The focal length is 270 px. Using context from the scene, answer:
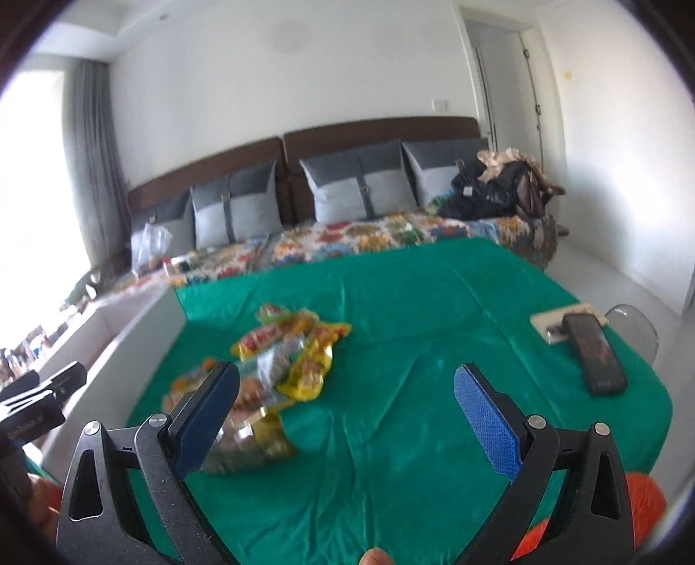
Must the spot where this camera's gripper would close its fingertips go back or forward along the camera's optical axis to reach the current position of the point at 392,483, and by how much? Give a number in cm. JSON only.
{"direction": "forward", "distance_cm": 7.4}

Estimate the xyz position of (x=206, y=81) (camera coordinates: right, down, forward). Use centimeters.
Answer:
(-93.6, -141.0, 124.2)

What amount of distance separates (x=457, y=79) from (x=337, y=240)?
4.865 ft

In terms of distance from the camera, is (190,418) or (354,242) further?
(354,242)

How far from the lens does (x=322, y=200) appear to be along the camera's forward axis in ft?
4.560

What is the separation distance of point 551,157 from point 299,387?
257.0cm

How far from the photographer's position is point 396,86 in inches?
52.78

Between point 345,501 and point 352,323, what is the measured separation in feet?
0.977

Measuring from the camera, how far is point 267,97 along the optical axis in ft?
4.392

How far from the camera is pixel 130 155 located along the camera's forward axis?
4.528 ft

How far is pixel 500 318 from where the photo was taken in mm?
383

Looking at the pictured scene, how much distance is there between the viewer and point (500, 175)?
1.094m

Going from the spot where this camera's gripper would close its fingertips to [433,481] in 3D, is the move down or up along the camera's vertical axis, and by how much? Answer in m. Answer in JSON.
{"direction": "down", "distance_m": 0.147}

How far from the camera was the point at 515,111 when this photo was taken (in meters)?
1.669

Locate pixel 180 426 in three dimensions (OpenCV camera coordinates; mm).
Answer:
(-50, 42, 63)

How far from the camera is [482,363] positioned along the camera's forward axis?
31.4cm

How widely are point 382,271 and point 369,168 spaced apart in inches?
37.74

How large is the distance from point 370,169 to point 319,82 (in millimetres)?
710

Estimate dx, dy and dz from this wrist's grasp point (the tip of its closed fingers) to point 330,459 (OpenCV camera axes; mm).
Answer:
(-15, 143, 111)

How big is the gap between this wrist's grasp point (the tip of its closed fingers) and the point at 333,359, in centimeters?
26.2

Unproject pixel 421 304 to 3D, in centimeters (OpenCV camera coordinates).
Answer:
(14.1, 3.0, 46.7)

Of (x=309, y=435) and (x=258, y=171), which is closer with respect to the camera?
(x=309, y=435)

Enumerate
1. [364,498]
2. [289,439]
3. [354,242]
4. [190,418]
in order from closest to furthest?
1. [190,418]
2. [364,498]
3. [289,439]
4. [354,242]

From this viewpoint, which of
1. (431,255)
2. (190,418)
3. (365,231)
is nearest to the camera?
(190,418)

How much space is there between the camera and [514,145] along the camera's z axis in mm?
1832

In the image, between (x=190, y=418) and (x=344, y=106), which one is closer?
(x=190, y=418)

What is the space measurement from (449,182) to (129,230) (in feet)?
7.331
